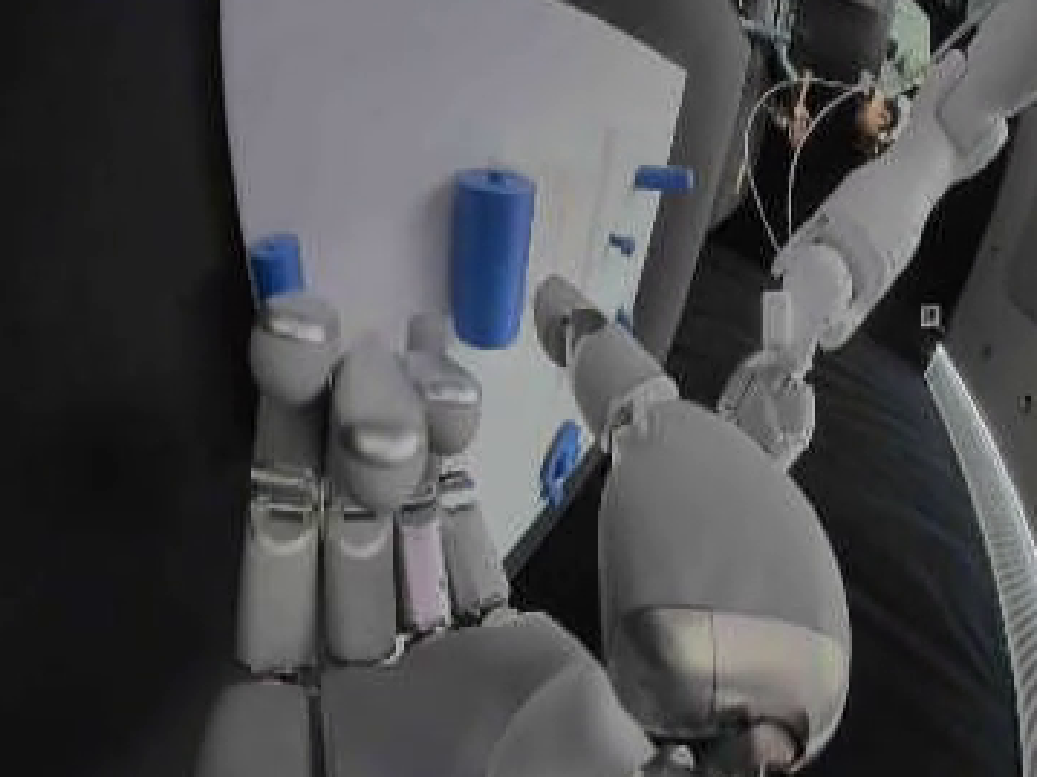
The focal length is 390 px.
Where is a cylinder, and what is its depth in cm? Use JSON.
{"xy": [492, 215], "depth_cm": 13.8}
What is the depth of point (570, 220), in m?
0.235
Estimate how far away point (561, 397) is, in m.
0.344
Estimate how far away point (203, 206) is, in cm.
8.1
